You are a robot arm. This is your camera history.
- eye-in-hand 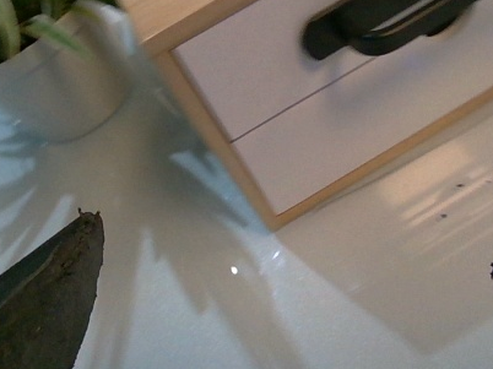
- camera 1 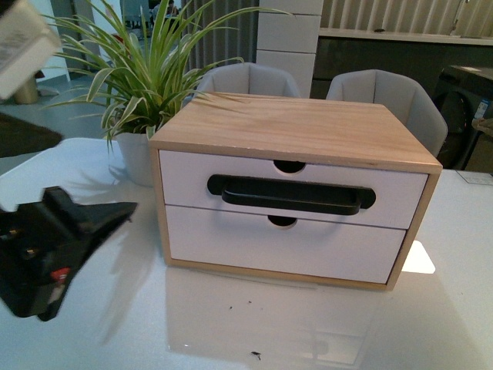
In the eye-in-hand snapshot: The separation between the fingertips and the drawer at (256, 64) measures 17.9cm.
